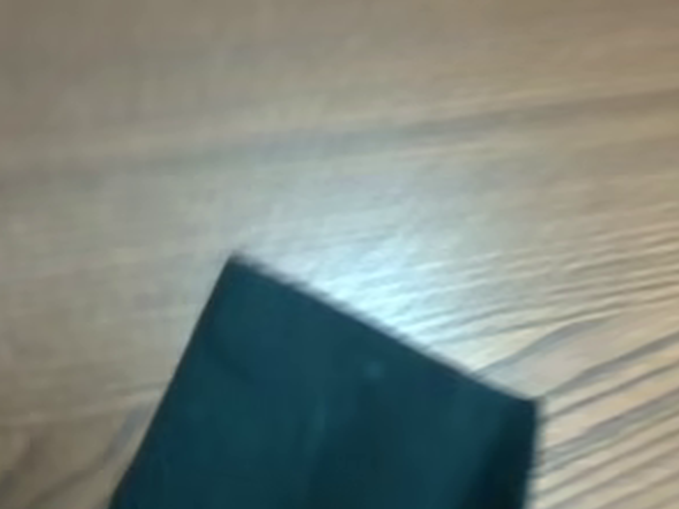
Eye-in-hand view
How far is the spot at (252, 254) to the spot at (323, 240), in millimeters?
Around 27 millimeters.
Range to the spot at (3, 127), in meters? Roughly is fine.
Around 0.27 meters.
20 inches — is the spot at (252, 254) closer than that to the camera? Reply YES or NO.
YES.
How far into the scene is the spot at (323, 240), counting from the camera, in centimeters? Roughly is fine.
Around 28 centimeters.
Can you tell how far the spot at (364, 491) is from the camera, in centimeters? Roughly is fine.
Around 26 centimeters.
